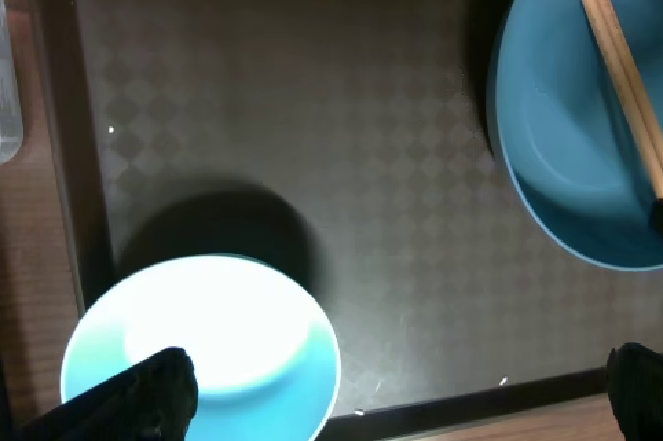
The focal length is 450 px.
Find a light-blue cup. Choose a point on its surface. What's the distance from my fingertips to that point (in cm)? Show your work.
Where the fingertips would meet: pixel (393, 370), depth ≈ 9.5 cm
Light-blue cup: pixel (216, 305), depth ≈ 24.1 cm
Ahead = object depth − fingertip depth = 24.1 − 9.5 = 14.6 cm
Right of the fingertips ≈ -9.7 cm
Down from the fingertips ≈ 1.7 cm
Distance = √(ahead² + right² + down²) = √(14.6² + (-9.7)² + 1.7²) = 17.6 cm
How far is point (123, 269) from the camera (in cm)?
22.9
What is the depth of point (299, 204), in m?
0.246
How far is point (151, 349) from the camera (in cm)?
23.6
